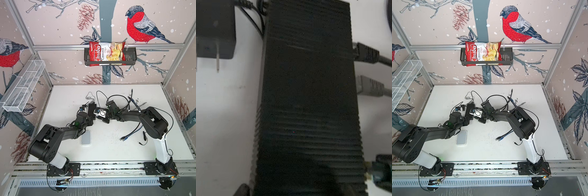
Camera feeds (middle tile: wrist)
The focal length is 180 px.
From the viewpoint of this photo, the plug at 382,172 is 0.12 meters away.
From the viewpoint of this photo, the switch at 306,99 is 0.11 meters away.
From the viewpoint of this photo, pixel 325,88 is 0.12 meters away.
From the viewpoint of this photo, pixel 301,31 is 0.12 meters away.
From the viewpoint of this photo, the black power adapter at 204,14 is 0.11 meters away.
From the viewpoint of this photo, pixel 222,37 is 0.11 meters away.
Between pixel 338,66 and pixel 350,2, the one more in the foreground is pixel 338,66.
